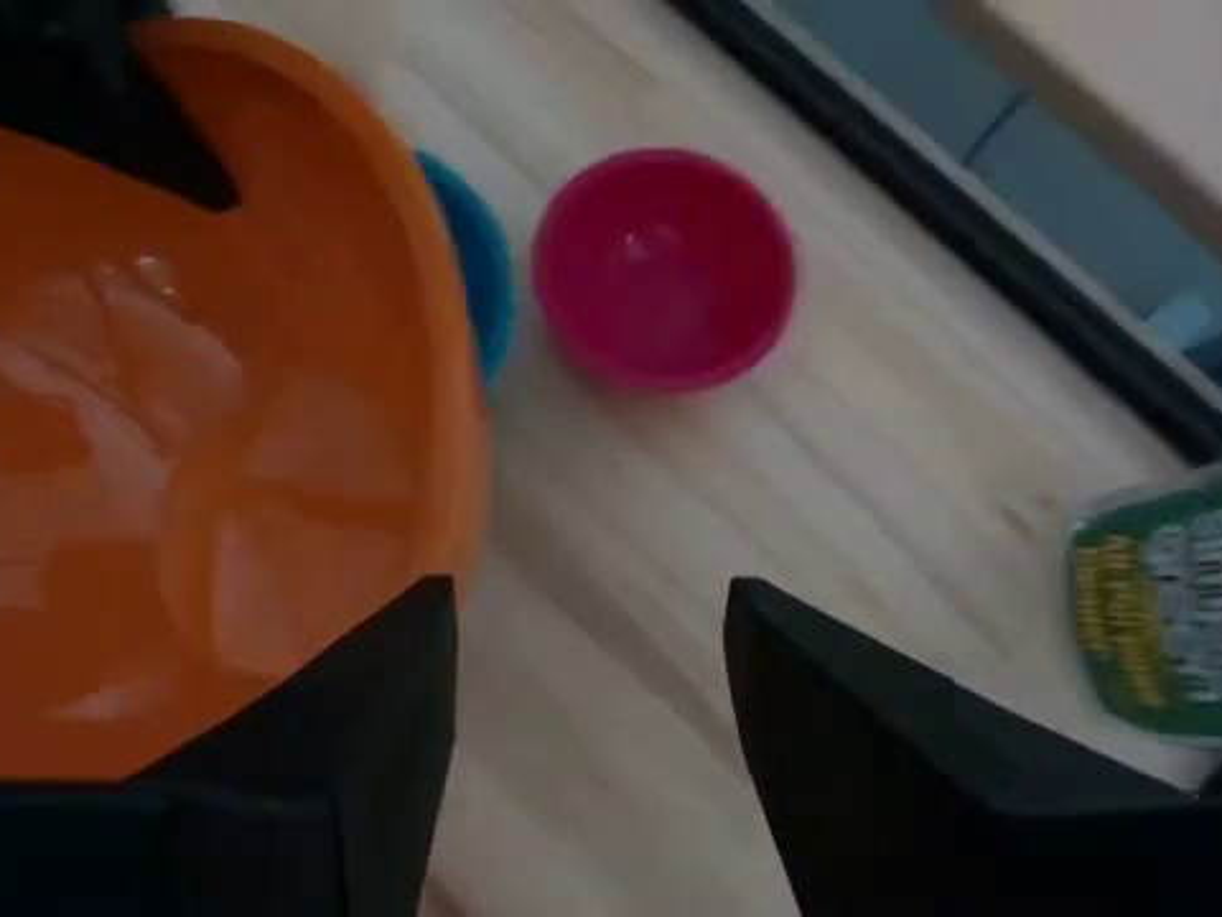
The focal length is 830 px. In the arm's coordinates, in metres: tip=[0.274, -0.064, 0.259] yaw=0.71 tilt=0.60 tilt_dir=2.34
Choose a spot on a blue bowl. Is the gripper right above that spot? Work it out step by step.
Blue bowl: pixel (469, 217)
Where the gripper would land: (562, 651)
Offset right in the picture: about -0.038 m
Offset up in the picture: about 0.179 m
Picture right, in the arm's axes = (cos(yaw), sin(yaw)) = (cos(0.71), sin(0.71)) = (0.758, 0.652)
Picture up, in the arm's axes = (-sin(yaw), cos(yaw)) = (-0.652, 0.758)
Move = offset right * picture right + offset up * picture up = -0.038 * (0.758, 0.652) + 0.179 * (-0.652, 0.758) = (-0.146, 0.111) m
New position = tip + move = (0.274, -0.064) + (-0.146, 0.111) = (0.128, 0.047) m
Distance to move = sqrt((-0.146)^2 + 0.111^2) = 0.183 m
Lined up (within 0.02 m)? 0.183 >= 0.02, so no
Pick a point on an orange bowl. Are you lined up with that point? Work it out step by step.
Orange bowl: pixel (118, 467)
Where the gripper would land: (562, 651)
Offset right in the picture: about -0.139 m
Offset up in the picture: about 0.052 m
Picture right, in the arm's axes = (cos(yaw), sin(yaw)) = (cos(0.71), sin(0.71)) = (0.758, 0.652)
Picture up, in the arm's axes = (-sin(yaw), cos(yaw)) = (-0.652, 0.758)
Move = offset right * picture right + offset up * picture up = -0.139 * (0.758, 0.652) + 0.052 * (-0.652, 0.758) = (-0.139, -0.051) m
New position = tip + move = (0.274, -0.064) + (-0.139, -0.051) = (0.135, -0.115) m
Distance to move = sqrt((-0.139)^2 + (-0.051)^2) = 0.148 m
Lined up (within 0.02 m)? 0.148 >= 0.02, so no
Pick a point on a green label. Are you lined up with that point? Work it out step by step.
Green label: pixel (1195, 561)
Where the gripper would land: (562, 651)
Offset right in the picture: about 0.229 m
Offset up in the picture: about 0.030 m
Picture right, in the arm's axes = (cos(yaw), sin(yaw)) = (cos(0.71), sin(0.71)) = (0.758, 0.652)
Picture up, in the arm's axes = (-sin(yaw), cos(yaw)) = (-0.652, 0.758)
Move = offset right * picture right + offset up * picture up = 0.229 * (0.758, 0.652) + 0.030 * (-0.652, 0.758) = (0.154, 0.172) m
New position = tip + move = (0.274, -0.064) + (0.154, 0.172) = (0.428, 0.108) m
Distance to move = sqrt(0.154^2 + 0.172^2) = 0.231 m
Lined up (within 0.02 m)? 0.231 >= 0.02, so no
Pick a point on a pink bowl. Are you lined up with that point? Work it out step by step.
Pink bowl: pixel (663, 238)
Where the gripper would land: (562, 651)
Offset right in the picture: about 0.050 m
Offset up in the picture: about 0.192 m
Picture right, in the arm's axes = (cos(yaw), sin(yaw)) = (cos(0.71), sin(0.71)) = (0.758, 0.652)
Picture up, in the arm's axes = (-sin(yaw), cos(yaw)) = (-0.652, 0.758)
Move = offset right * picture right + offset up * picture up = 0.050 * (0.758, 0.652) + 0.192 * (-0.652, 0.758) = (-0.087, 0.178) m
New position = tip + move = (0.274, -0.064) + (-0.087, 0.178) = (0.187, 0.114) m
Distance to move = sqrt((-0.087)^2 + 0.178^2) = 0.198 m
Lined up (within 0.02 m)? 0.198 >= 0.02, so no
